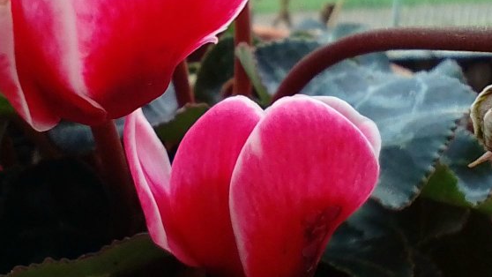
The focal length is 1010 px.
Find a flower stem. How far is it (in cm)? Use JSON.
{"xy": [115, 174], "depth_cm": 19.2}
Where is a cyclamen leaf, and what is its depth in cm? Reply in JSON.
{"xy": [390, 108], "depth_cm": 22.2}
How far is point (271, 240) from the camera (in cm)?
15.8
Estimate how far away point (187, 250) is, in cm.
16.8
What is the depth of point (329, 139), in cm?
15.1
